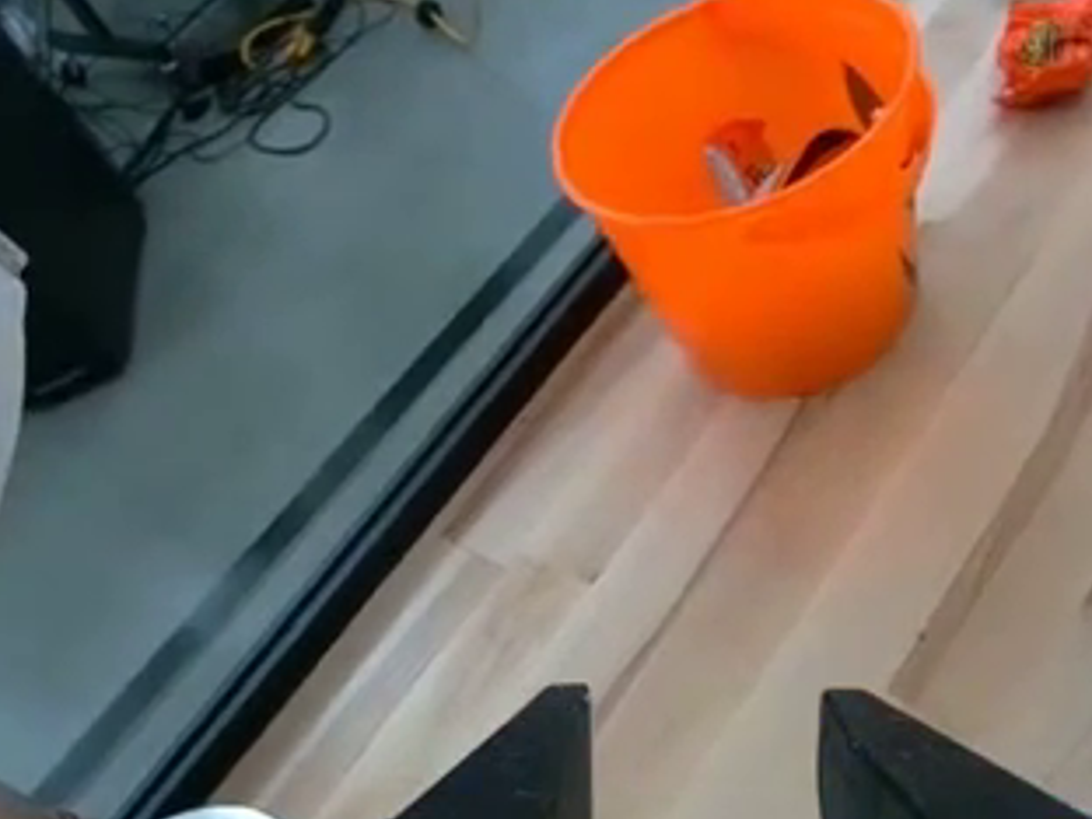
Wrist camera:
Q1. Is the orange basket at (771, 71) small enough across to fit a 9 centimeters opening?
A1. no

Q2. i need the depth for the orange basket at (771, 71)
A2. Roughly 19.5 inches from the viewpoint.

